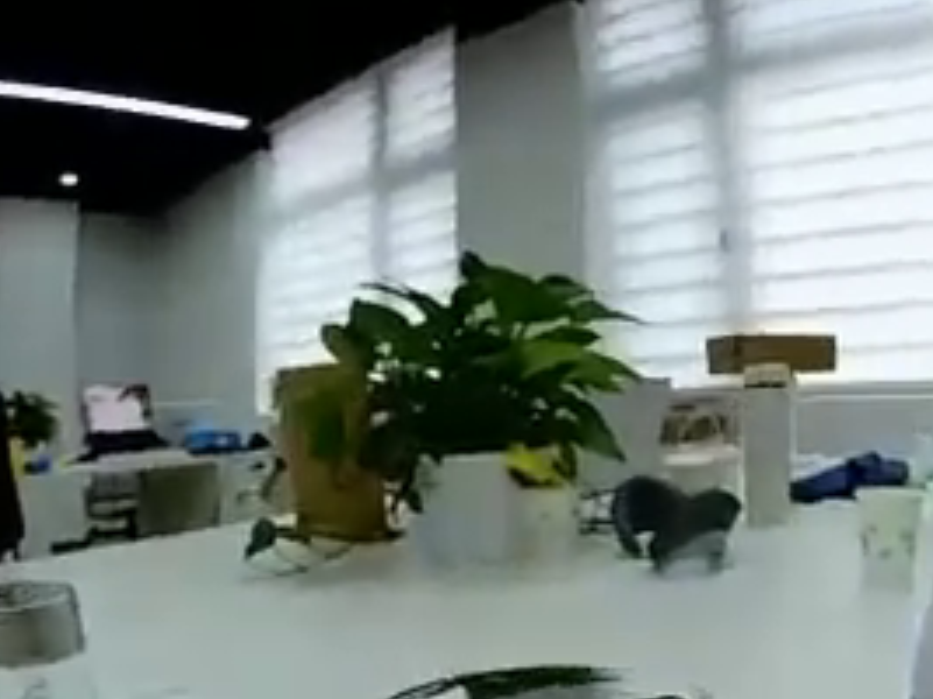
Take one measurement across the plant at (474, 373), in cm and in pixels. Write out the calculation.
True size ≈ 32.9 cm
Opposite edges: (313, 409), (597, 346)
Apparent size = sqrt((597 - 313)^2 + (409 - 346)^2) = 291 px
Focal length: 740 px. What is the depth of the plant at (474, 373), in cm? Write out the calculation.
Depth = focal length * true size / apparent size = 740 * 32.9 / 291 = 83.7 cm
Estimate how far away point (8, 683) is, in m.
0.23
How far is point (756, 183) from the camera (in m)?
2.29
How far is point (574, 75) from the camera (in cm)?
264.7
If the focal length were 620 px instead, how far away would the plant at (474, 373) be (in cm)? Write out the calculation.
Depth = focal length * true size / apparent size = 620 * 32.9 / 291 = 70.1 cm
